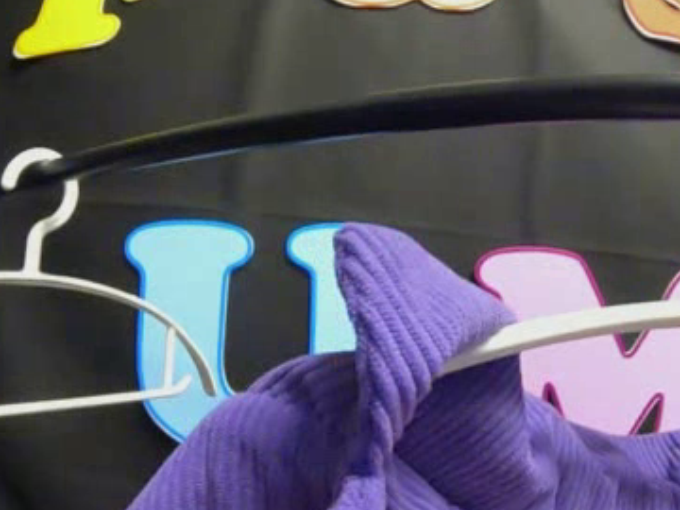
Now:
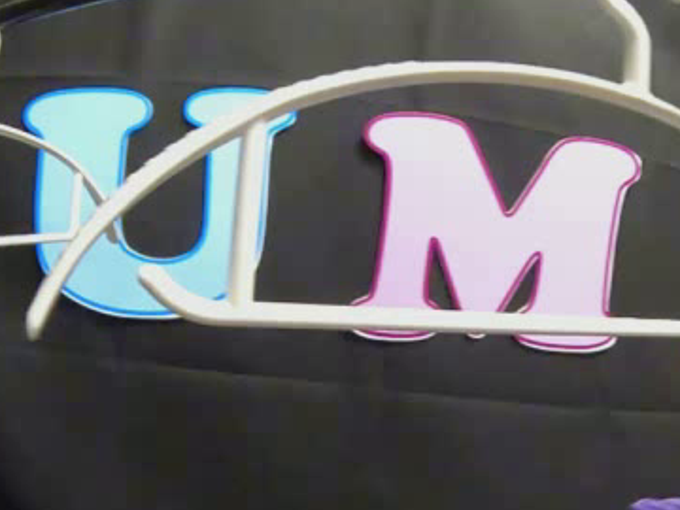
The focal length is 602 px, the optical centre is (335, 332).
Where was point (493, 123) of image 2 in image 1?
[612, 255]
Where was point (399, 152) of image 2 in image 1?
[511, 290]
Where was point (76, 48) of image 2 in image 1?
[174, 176]
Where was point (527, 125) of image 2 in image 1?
[649, 255]
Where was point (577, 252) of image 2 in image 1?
out of view
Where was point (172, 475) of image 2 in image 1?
out of view
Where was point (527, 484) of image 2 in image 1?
out of view
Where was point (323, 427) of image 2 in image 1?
out of view
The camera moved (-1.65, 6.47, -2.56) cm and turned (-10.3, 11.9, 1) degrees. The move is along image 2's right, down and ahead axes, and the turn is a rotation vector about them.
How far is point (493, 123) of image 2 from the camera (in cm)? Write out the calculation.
Same point in image 1: (612, 255)
Lens distortion: too large to triangulate
Depth ≈ 66.4 cm
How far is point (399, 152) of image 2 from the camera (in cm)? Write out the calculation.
Same point in image 1: (511, 290)
Lens distortion: too large to triangulate
Depth ≈ 66.2 cm
